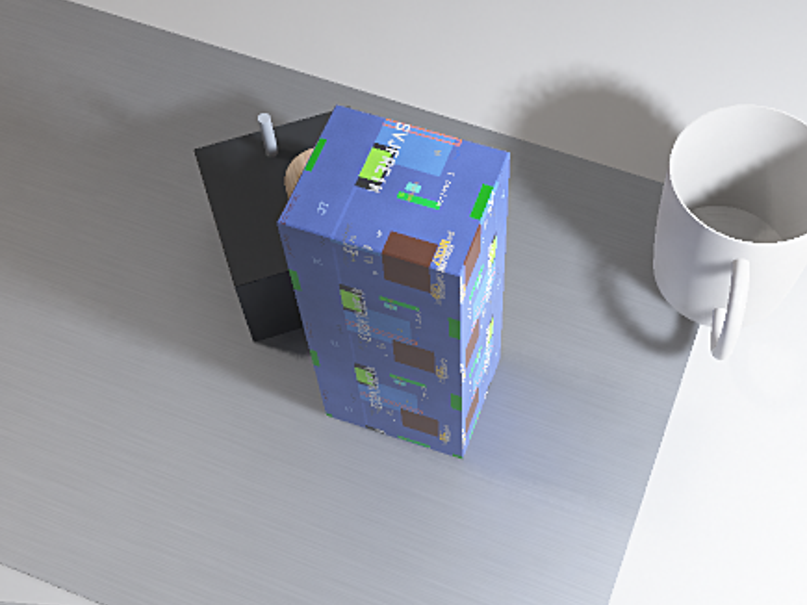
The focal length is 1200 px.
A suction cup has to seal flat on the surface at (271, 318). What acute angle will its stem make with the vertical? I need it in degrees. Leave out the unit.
90
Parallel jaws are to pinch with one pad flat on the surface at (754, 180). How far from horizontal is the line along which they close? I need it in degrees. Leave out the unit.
3
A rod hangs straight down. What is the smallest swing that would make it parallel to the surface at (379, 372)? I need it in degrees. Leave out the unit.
0
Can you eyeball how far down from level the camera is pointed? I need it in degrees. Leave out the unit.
61
